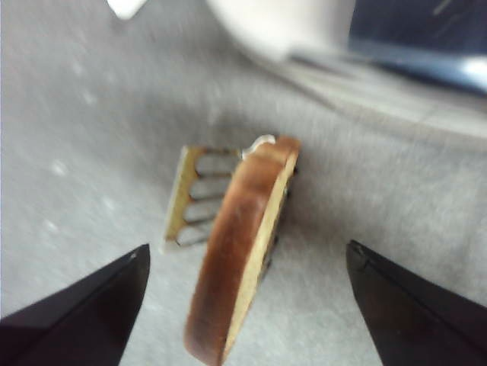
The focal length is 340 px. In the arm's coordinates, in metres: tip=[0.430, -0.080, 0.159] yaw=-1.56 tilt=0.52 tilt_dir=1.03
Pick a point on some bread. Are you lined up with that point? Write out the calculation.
Bread: at (240, 252)
Going straight down, the gripper lands at: (253, 250)
Offset right in the image ≈ -0.004 m
Offset up in the image ≈ -0.001 m
Image right, in the arm's axes = (cos(yaw), sin(yaw)) = (cos(-1.56), sin(-1.56)) = (0.011, -1.000)
Image up, in the arm's axes = (-sin(yaw), cos(yaw)) = (1.000, 0.011)
Move = offset right · image right + offset up · image up = -0.004 · (0.011, -1.000) + (-0.001) · (1.000, 0.011) = (-0.001, 0.004) m
New position = tip + move = (0.430, -0.080) + (-0.001, 0.004) = (0.429, -0.076) m
Distance to move = √((-0.001)² + 0.004²) = 0.004 m
Lined up (within 0.02 m)? 0.004 < 0.02, so yes
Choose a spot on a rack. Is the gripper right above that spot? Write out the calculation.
Rack: at (199, 200)
Going straight down, the gripper lands at: (253, 250)
Offset right in the image ≈ -0.107 m
Offset up in the image ≈ -0.002 m
Image right, in the arm's axes = (cos(yaw), sin(yaw)) = (cos(-1.56), sin(-1.56)) = (0.011, -1.000)
Image up, in the arm's axes = (-sin(yaw), cos(yaw)) = (1.000, 0.011)
Move = offset right · image right + offset up · image up = -0.107 · (0.011, -1.000) + (-0.002) · (1.000, 0.011) = (-0.003, 0.107) m
New position = tip + move = (0.430, -0.080) + (-0.003, 0.107) = (0.427, 0.027) m
Distance to move = √((-0.003)² + 0.107²) = 0.107 m
Lined up (within 0.02 m)? 0.107 ≥ 0.02, so no
